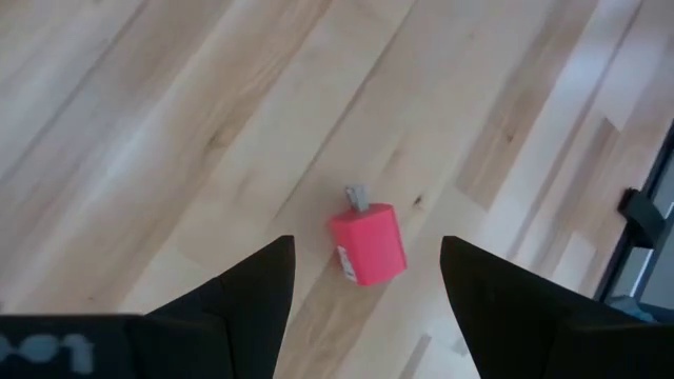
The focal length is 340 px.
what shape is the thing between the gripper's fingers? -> it's a chunky block with flat sides and a small stub sticking out of one end.
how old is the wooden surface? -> there's no way to tell its age from the photo.
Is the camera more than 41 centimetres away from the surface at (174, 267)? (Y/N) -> N.
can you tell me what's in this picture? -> a robot gripper's two black fingers are open around a small pinkish-red block with a grey stub, over a light wooden surface.
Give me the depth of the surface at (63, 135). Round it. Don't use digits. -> Seventeen centimetres.
